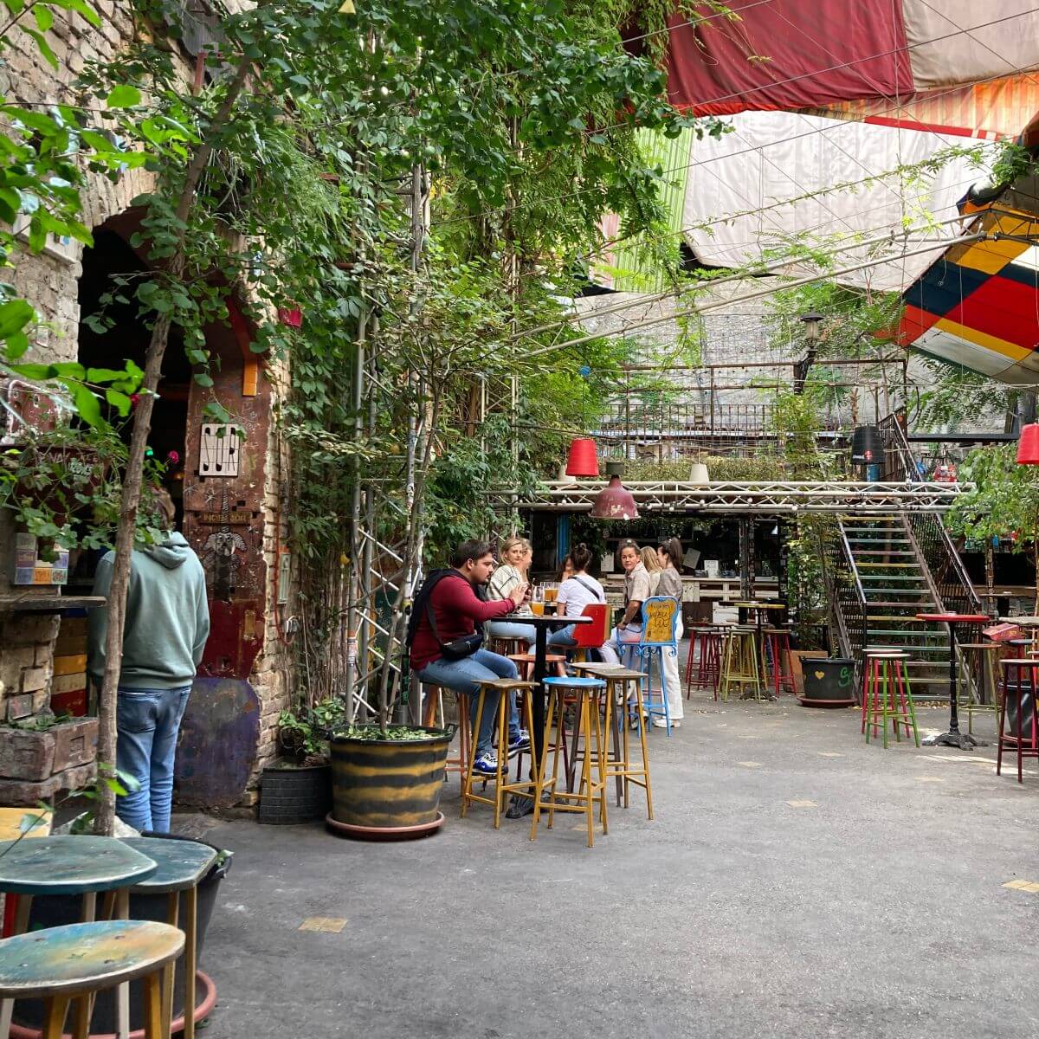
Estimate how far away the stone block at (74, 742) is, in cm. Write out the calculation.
Edges: (74, 719), (74, 767)
Physical span ≈ 16.3 cm
Span in pixels = 767 - 719 = 48 px
Focal length ≈ 980 px
Distance = focal length × physical span / span in pixels = 980 × 16.3 / 48 = 332.8 cm
